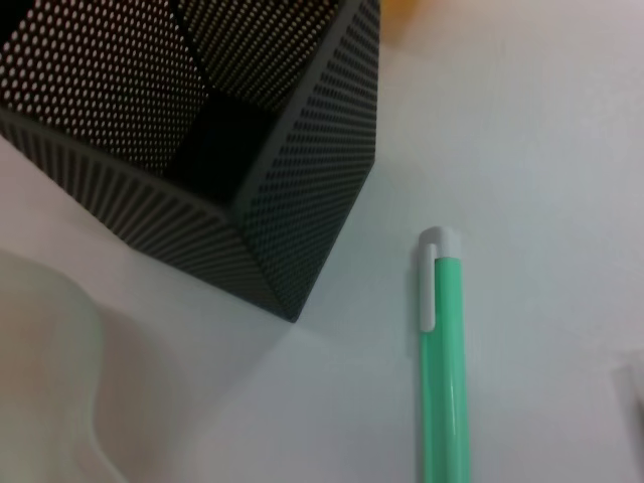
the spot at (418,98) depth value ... 23.9 centimeters
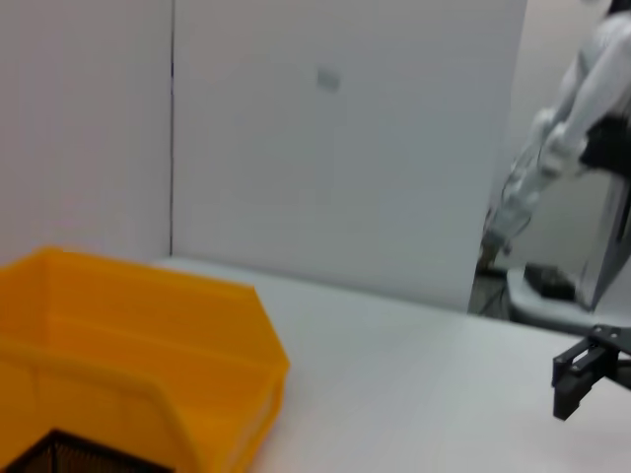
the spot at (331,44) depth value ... 67.6 centimeters
